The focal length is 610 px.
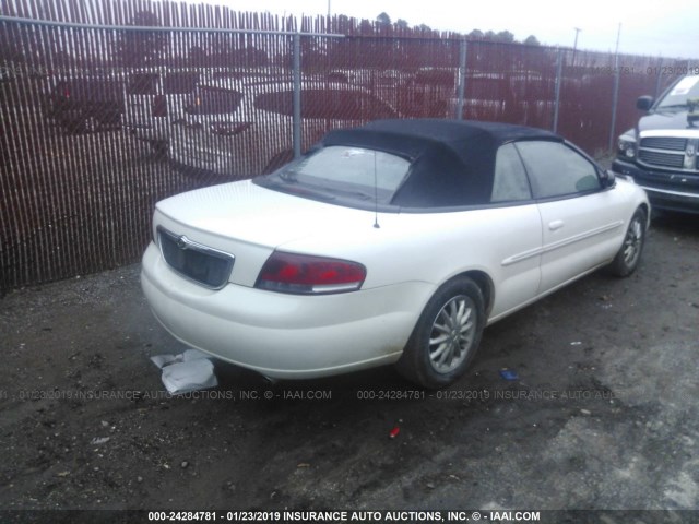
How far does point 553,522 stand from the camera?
8.68ft

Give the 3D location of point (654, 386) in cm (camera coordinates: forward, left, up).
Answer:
(379, -190, -78)

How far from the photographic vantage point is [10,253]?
16.6 feet

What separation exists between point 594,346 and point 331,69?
4407 millimetres

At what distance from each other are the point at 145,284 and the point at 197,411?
82 centimetres

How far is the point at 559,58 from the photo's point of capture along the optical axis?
36.9 feet

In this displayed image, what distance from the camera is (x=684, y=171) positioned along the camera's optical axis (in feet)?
23.2

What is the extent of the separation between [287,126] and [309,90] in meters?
0.50

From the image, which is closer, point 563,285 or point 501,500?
point 501,500

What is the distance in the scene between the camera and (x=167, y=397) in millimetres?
3619

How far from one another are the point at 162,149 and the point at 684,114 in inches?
257

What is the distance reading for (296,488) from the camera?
2861 mm

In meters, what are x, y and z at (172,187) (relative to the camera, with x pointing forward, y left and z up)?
(6.02, 1.76, 0.74)

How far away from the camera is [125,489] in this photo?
9.32 feet

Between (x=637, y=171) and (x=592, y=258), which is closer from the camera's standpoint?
(x=592, y=258)

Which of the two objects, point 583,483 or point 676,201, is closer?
point 583,483

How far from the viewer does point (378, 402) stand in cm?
362

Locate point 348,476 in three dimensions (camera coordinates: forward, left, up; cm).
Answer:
(295, 0, -104)

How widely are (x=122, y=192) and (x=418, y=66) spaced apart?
4504 mm

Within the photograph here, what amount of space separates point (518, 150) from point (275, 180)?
1.72m

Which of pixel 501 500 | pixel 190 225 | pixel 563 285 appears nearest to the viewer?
pixel 501 500

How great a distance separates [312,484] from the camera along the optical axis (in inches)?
114

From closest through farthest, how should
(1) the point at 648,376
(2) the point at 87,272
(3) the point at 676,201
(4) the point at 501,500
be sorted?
1. (4) the point at 501,500
2. (1) the point at 648,376
3. (2) the point at 87,272
4. (3) the point at 676,201
